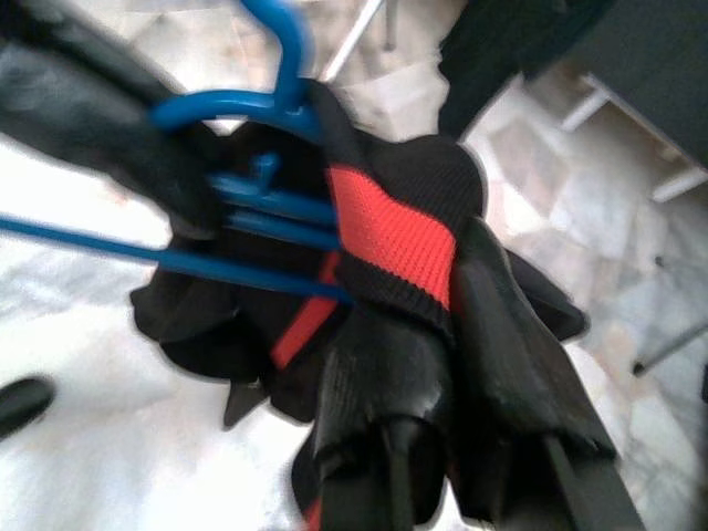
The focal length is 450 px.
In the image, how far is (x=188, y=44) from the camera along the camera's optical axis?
1054 millimetres

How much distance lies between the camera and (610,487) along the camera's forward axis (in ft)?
0.213

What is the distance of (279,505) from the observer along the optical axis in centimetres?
78.5

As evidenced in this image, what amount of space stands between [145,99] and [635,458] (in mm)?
1272

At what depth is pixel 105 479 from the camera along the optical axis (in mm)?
716

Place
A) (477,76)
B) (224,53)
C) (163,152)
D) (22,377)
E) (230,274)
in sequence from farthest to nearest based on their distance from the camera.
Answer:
(224,53) → (477,76) → (22,377) → (230,274) → (163,152)

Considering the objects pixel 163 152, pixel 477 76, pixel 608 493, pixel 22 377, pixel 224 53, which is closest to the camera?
pixel 608 493

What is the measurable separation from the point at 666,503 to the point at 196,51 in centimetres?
151.4

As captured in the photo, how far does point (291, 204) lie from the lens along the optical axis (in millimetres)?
150

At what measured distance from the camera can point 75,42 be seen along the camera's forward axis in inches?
4.97

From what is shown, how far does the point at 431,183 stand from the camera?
0.079 meters

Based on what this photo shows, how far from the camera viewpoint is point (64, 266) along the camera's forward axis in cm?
80.8

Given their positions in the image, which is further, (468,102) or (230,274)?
(468,102)

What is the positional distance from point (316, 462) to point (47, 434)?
0.840 metres

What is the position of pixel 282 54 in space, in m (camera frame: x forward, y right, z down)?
(0.108, -0.017, -0.050)

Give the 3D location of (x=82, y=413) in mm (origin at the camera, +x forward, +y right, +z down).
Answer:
(738, -450, 252)

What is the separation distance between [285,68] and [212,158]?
50 mm

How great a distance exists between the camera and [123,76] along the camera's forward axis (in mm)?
132

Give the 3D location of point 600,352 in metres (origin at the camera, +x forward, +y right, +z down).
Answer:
(1.129, 0.622, 0.232)

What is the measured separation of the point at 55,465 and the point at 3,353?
20.1 centimetres

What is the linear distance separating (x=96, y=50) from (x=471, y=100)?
87.1 cm

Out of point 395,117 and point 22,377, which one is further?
point 395,117

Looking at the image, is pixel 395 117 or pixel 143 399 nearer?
pixel 143 399
